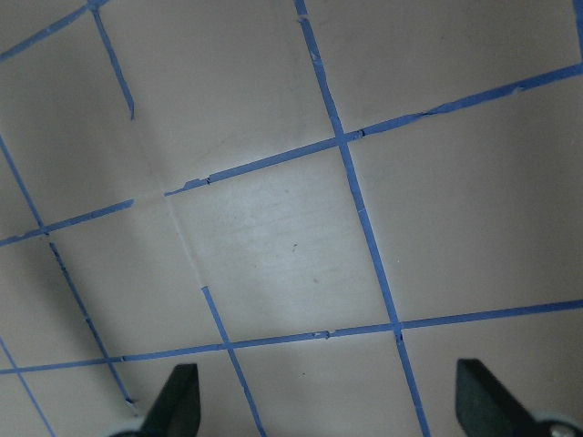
What's the range from the camera to pixel (34, 200)? (Unit: millimeters) Answer in JSON.
Answer:
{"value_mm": 645}
I wonder if pixel (454, 168) is further away from the camera than pixel (263, 329). Answer in JSON.
Answer:
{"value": false}
Pixel (446, 168) is how far from the camera? (Unit: millimeters) Answer in JSON.
Answer:
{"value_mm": 449}
Measure how far pixel (446, 168) and pixel (454, 168) are from each other. (Unit: millimeters) Answer in JSON.
Answer:
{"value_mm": 7}
